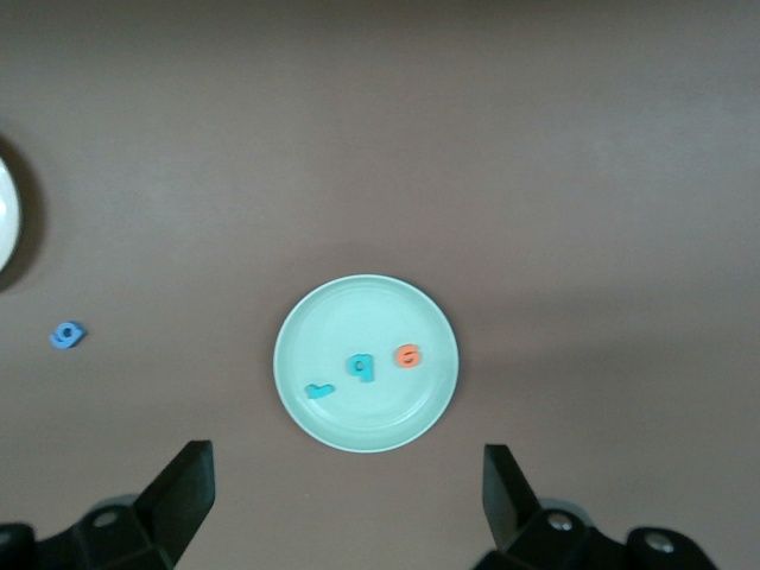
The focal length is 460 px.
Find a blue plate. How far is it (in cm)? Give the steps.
Location: (368, 359)
Edges: (273, 363), (457, 363)
Apparent span = 457 - 273 = 184 px
Real span ≈ 20.0 cm
Distance = focal length · real span / apparent span = 460 · 20.0 / 184 = 50.0 cm
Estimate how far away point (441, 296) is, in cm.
51.6
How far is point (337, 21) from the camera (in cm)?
48.1
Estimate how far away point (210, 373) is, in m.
0.524
